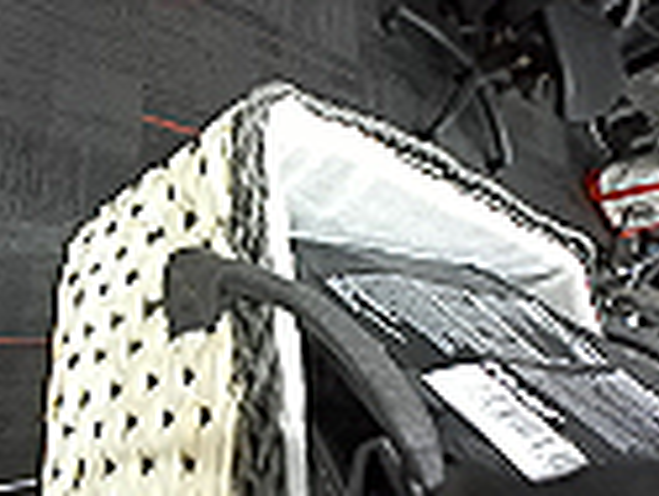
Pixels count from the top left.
Input: Find which of the surface at 60,55 and the surface at 371,87 lies farther from the camera.
[A] the surface at 371,87
[B] the surface at 60,55
Output: [A]
Input: How far does the surface at 640,139 lie from the point of view of this shot?
[A] 1.35 m
[B] 2.83 m
Output: [B]
Input: I'm trying to figure out how much farther back the surface at 382,92 is than the surface at 245,71. Any idea?
[A] 0.56 m
[B] 0.34 m
Output: [B]
